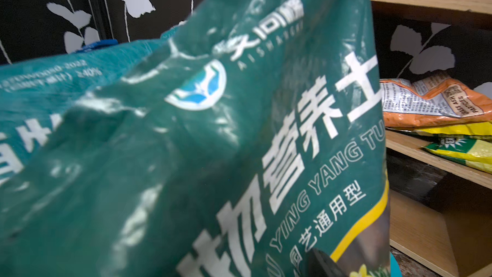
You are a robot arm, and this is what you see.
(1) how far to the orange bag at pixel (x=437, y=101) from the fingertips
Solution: 0.350 meters
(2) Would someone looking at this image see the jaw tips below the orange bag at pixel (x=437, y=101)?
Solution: yes
